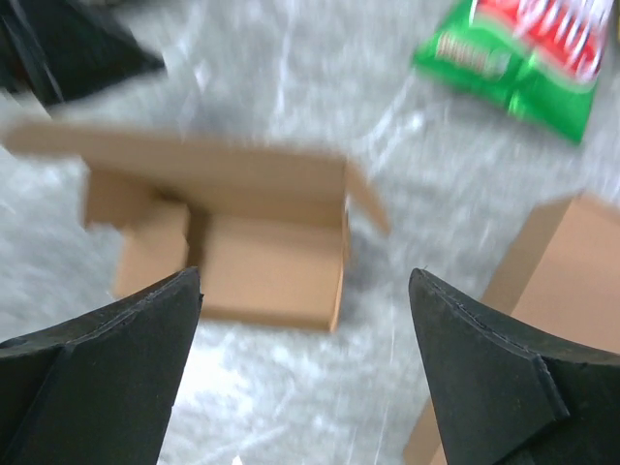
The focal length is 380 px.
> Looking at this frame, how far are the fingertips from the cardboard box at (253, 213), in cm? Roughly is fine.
22 cm
